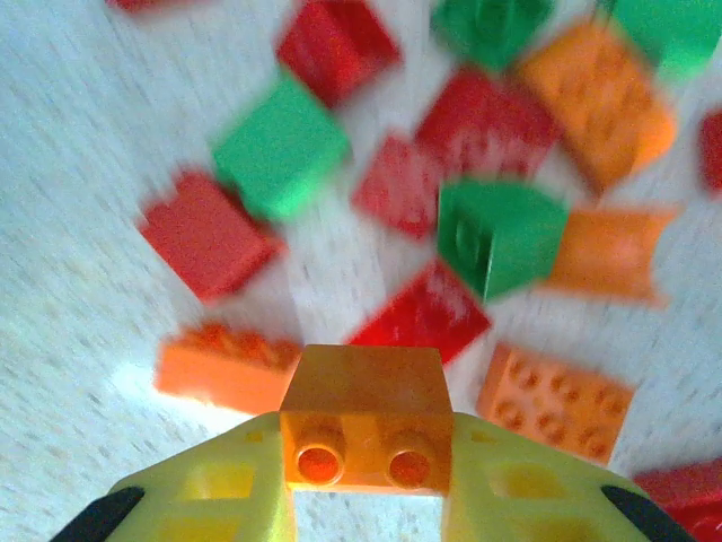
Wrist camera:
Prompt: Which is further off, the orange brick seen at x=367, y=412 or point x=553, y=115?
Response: point x=553, y=115

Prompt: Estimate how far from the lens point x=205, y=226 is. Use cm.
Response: roughly 15.3 centimetres

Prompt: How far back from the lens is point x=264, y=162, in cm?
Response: roughly 15.1 centimetres

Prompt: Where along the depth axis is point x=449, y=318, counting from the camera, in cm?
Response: roughly 15.8 centimetres

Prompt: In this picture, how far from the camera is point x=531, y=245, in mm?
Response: roughly 140 millimetres

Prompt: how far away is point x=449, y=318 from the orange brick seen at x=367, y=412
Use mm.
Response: roughly 85 millimetres

